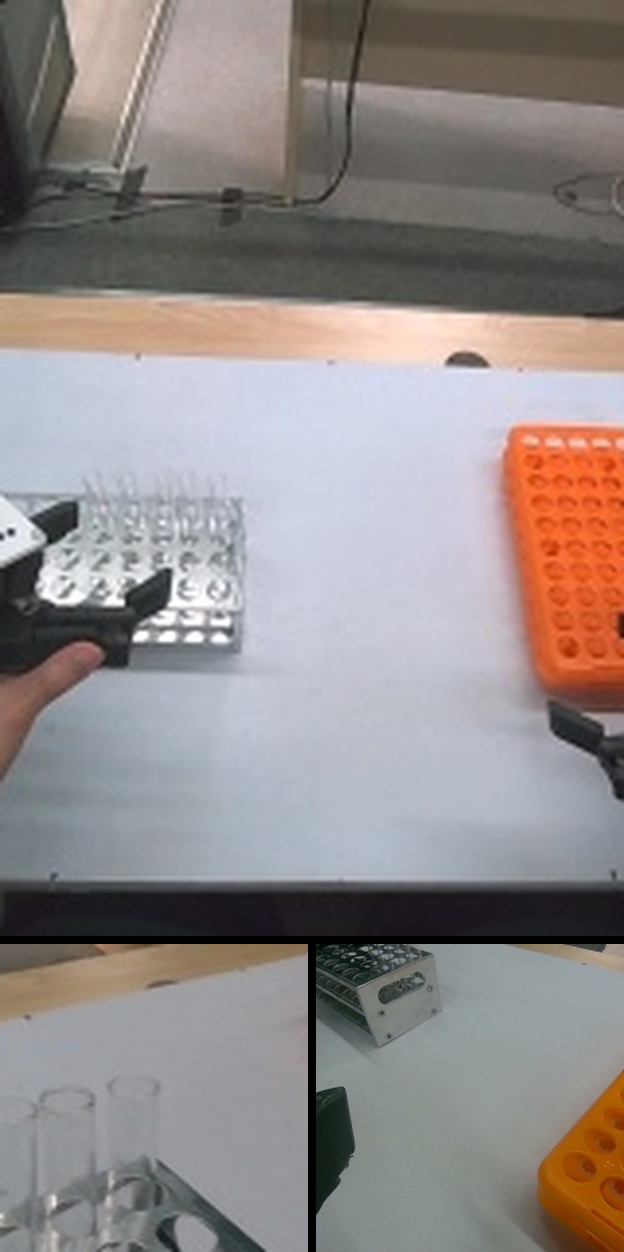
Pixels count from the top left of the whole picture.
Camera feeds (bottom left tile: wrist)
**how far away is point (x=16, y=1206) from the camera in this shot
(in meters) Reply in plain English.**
Seen from the camera, point (x=16, y=1206) lies at a depth of 0.181 meters.

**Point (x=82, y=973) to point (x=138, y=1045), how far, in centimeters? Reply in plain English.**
Measured in 3D, the distance from point (x=82, y=973) to point (x=138, y=1045) is 14.9 centimeters.

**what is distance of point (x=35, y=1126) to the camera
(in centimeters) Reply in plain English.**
Along the camera's viewing axis, point (x=35, y=1126) is 17.6 centimeters out.

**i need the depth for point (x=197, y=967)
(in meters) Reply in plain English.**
From where the picture was taken, point (x=197, y=967) is about 0.610 meters away.

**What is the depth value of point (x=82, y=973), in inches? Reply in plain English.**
The depth of point (x=82, y=973) is 22.4 inches.

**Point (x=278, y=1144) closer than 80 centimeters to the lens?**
yes

